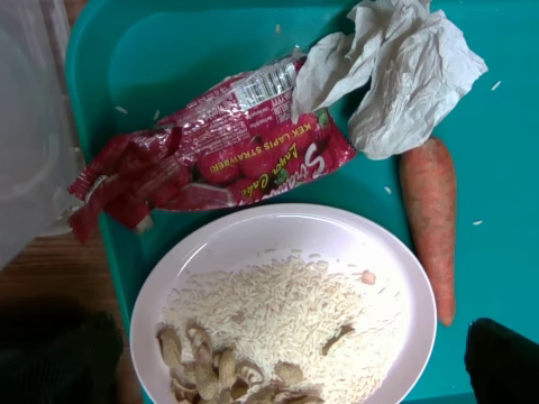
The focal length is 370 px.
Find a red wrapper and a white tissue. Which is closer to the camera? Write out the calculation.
Red wrapper: pixel (224, 155), depth ≈ 18.2 cm
White tissue: pixel (407, 49), depth ≈ 13.8 cm
Compare the depths: 13.8 < 18.2
Closer: white tissue
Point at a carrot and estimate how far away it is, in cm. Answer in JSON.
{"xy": [426, 162], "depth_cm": 18.9}
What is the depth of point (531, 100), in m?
0.208
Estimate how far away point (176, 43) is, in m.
0.180
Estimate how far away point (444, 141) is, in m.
0.210
